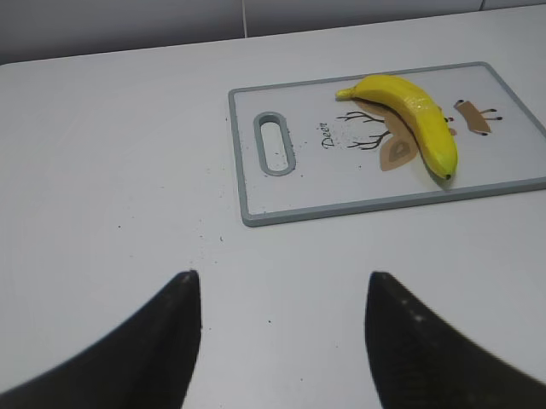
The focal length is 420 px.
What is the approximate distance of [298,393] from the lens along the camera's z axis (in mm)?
322

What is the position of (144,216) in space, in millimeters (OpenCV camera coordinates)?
(-136, 26, 438)

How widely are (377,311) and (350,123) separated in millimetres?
428

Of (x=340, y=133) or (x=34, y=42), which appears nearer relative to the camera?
(x=340, y=133)

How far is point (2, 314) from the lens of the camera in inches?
14.63

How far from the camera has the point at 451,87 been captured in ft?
1.83

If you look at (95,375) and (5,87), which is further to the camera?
(5,87)

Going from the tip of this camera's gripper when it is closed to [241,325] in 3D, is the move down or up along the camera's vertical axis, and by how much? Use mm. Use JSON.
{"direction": "down", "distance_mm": 82}

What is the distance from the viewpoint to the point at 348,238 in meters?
0.41

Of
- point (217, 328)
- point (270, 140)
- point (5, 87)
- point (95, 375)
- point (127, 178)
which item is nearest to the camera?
point (95, 375)

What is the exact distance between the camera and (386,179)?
454 mm

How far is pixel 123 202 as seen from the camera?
0.45m

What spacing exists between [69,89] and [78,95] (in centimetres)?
2.4

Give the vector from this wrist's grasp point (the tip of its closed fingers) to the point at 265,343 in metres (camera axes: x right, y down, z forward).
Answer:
(-0.010, 0.094, 0.227)

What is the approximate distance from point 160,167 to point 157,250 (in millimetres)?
115

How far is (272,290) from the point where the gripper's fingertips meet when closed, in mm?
264

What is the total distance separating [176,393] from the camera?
98mm

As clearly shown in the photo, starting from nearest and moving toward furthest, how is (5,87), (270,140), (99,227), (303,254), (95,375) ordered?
(95,375), (303,254), (99,227), (270,140), (5,87)

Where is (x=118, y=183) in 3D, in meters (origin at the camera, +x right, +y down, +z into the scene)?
(-0.176, -0.009, 0.470)

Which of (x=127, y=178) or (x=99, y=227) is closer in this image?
(x=99, y=227)

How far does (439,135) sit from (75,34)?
1.871ft

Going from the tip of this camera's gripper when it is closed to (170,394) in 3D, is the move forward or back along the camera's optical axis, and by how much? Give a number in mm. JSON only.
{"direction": "back", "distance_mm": 27}

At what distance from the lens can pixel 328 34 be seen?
0.66 m

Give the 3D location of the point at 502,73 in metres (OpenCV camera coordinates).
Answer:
(0.313, -0.162, 0.582)

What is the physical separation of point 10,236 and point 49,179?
79 mm

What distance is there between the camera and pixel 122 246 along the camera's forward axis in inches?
16.31

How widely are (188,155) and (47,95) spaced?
24.5 cm
